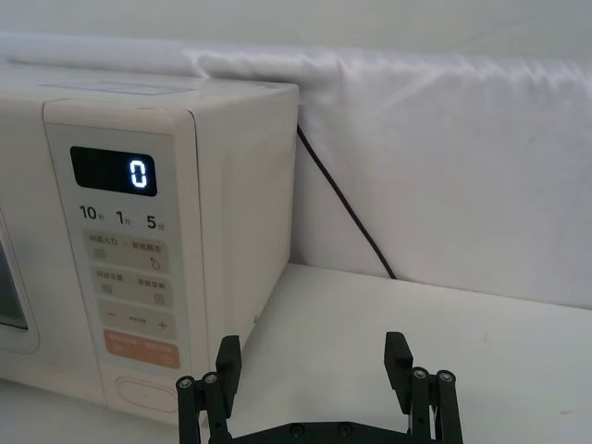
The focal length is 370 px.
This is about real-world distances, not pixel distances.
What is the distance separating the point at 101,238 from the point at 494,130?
0.412 metres

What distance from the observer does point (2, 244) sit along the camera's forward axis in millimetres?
249

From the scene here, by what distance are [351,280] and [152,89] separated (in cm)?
35.5

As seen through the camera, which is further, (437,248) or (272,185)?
(437,248)

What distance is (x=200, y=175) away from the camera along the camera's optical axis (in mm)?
215

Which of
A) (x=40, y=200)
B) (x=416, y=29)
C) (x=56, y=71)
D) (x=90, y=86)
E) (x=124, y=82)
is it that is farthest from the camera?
(x=416, y=29)

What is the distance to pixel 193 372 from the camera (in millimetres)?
255

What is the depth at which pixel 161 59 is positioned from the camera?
1.524 ft

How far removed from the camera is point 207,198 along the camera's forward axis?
0.230 meters

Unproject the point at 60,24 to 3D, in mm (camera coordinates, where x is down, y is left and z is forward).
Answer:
(-337, 394, 597)

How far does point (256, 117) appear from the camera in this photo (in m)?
0.300

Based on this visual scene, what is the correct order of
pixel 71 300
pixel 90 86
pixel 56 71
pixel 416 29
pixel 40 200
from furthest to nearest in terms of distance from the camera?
pixel 416 29
pixel 56 71
pixel 90 86
pixel 71 300
pixel 40 200

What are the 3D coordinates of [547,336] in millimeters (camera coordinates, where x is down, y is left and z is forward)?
(129, -295, 430)

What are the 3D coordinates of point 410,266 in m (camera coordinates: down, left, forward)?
(0.055, -0.157, 0.516)

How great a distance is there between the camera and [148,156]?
7.66 inches

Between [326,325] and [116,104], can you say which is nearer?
[116,104]

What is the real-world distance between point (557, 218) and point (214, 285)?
41.7 cm

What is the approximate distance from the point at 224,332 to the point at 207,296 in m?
0.058

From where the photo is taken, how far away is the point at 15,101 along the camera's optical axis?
20.2 cm

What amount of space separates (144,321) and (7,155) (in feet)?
0.428

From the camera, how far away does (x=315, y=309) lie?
1.501ft

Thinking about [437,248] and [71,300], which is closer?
[71,300]

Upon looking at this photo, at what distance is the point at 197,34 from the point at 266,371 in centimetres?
50.0
